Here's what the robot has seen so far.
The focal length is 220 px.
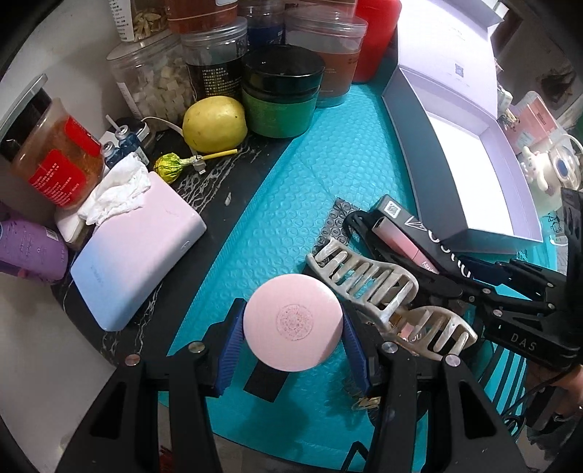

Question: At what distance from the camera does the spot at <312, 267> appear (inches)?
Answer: 6.0 inches or so.

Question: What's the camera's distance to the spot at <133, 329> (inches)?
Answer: The spot at <133, 329> sits about 5.7 inches away.

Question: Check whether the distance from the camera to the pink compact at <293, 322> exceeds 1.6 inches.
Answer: yep

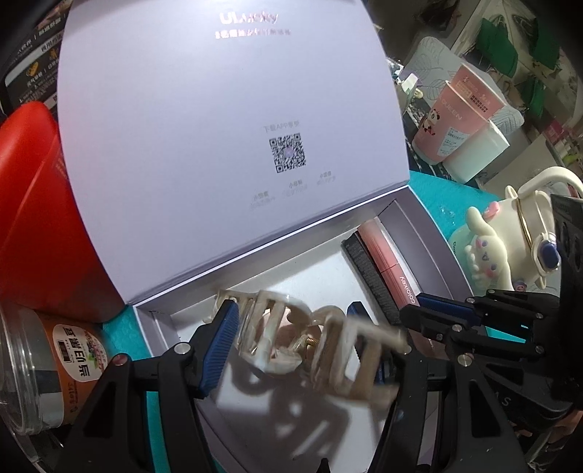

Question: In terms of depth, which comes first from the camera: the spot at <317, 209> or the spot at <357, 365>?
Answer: It's the spot at <317, 209>.

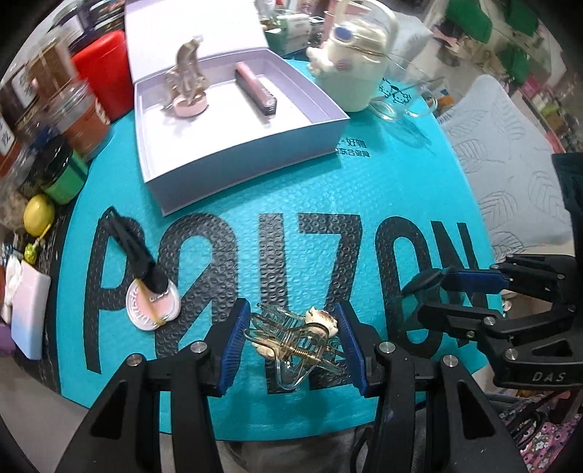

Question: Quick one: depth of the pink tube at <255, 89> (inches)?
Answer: Somewhere near 9.6 inches.

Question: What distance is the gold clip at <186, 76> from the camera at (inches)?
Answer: Somewhere near 7.7 inches.

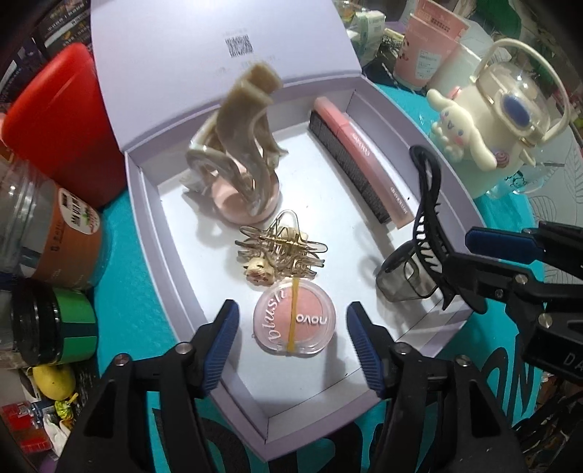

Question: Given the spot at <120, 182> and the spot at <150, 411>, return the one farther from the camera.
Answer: The spot at <120, 182>, it's more distant.

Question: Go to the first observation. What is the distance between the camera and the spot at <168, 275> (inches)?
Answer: It's roughly 6.2 inches from the lens.

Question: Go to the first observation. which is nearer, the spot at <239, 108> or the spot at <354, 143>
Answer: It's the spot at <239, 108>.

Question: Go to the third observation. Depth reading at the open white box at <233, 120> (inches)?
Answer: Estimated at 10.2 inches.

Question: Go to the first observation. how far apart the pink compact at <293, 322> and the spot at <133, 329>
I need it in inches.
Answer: Straight line: 5.6 inches.

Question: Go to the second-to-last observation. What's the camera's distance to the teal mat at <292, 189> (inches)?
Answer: The teal mat at <292, 189> sits about 9.4 inches away.

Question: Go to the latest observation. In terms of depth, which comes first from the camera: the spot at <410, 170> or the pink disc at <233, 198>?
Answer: The pink disc at <233, 198>, it seems.

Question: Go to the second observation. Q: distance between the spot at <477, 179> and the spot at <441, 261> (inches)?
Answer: The distance is about 13.8 inches.

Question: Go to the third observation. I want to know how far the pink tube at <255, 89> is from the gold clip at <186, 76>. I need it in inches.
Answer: 3.8 inches or so.

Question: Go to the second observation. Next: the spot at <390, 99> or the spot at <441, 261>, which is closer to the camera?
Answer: The spot at <390, 99> is the nearer one.

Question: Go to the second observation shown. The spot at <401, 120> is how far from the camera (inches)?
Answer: I'd estimate 5.7 inches.

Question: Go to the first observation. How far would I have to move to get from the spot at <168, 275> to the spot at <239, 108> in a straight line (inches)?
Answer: My estimate is 5.9 inches.

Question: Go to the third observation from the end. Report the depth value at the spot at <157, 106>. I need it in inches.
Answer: Around 2.9 inches.

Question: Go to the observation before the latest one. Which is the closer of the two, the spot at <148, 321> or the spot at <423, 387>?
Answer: The spot at <423, 387> is closer.

